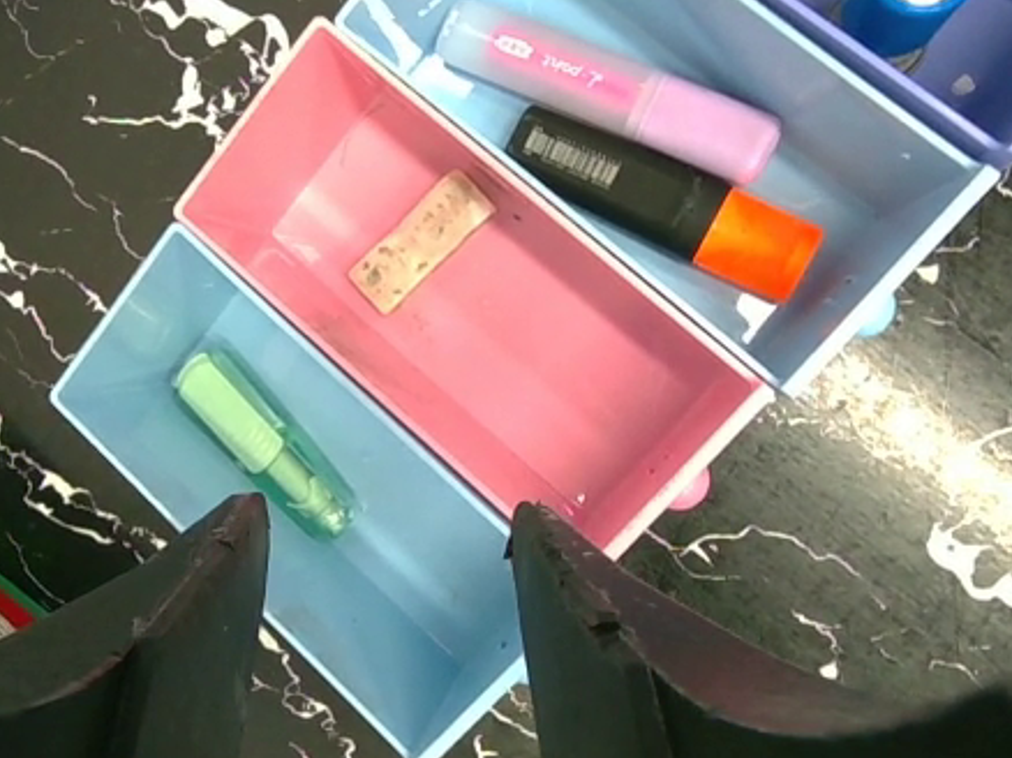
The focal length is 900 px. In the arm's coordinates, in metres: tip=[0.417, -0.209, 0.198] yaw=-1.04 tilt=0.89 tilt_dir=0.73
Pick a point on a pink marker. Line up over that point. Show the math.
Pink marker: pixel (553, 68)
Where the gripper would land: (498, 460)
Offset right in the picture ≈ 0.014 m
Offset up in the picture ≈ 0.129 m
Picture right, in the arm's axes = (cos(yaw), sin(yaw)) = (cos(-1.04), sin(-1.04)) = (0.506, -0.862)
Picture up, in the arm's axes = (-sin(yaw), cos(yaw)) = (0.862, 0.506)
Move = offset right × picture right + offset up × picture up = 0.014 × (0.506, -0.862) + 0.129 × (0.862, 0.506) = (0.118, 0.053) m
Target = tip + move = (0.417, -0.209) + (0.118, 0.053) = (0.535, -0.156) m
Length of the move = √(0.118² + 0.053²) = 0.129 m
Lined up to begin with (within 0.02 m)? 0.129 ≥ 0.02, so no
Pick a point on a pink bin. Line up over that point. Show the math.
Pink bin: pixel (532, 361)
Where the gripper would land: (498, 460)
Offset right in the picture ≈ 0.006 m
Offset up in the picture ≈ 0.032 m
Picture right, in the arm's axes = (cos(yaw), sin(yaw)) = (cos(-1.04), sin(-1.04)) = (0.506, -0.862)
Picture up, in the arm's axes = (-sin(yaw), cos(yaw)) = (0.862, 0.506)
Move = offset right × picture right + offset up × picture up = 0.006 × (0.506, -0.862) + 0.032 × (0.862, 0.506) = (0.031, 0.011) m
Target = tip + move = (0.417, -0.209) + (0.031, 0.011) = (0.448, -0.198) m
Length of the move = √(0.031² + 0.011²) = 0.033 m
Lined up to begin with (within 0.02 m)? 0.033 ≥ 0.02, so no
